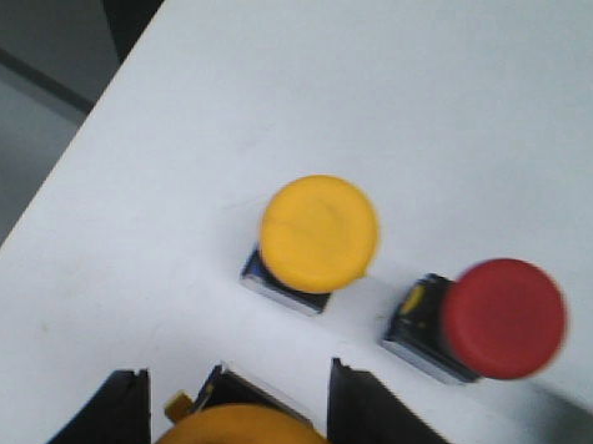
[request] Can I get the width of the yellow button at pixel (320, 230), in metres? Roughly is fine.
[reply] 0.04 m
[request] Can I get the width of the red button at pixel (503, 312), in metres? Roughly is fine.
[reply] 0.04 m
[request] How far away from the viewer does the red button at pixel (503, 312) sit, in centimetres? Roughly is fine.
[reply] 19 cm
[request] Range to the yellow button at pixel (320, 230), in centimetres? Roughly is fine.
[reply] 19 cm
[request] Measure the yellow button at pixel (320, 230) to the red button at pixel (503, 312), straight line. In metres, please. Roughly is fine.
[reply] 0.06 m
